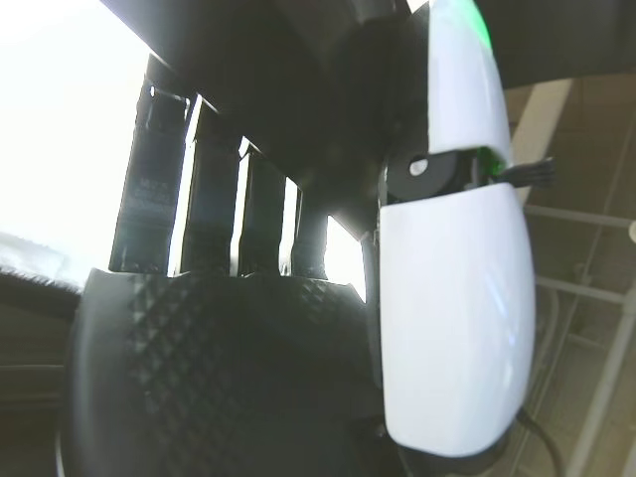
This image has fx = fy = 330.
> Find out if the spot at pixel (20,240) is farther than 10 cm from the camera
Yes
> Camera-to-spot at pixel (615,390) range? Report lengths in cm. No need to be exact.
172
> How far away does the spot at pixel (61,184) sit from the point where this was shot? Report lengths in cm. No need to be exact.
32
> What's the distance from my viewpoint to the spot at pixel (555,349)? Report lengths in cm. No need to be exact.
189
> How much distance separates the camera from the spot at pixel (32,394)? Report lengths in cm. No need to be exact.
43
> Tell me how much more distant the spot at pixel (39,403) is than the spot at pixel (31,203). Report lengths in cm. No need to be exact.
13
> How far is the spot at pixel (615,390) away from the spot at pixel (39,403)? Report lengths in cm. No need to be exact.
238
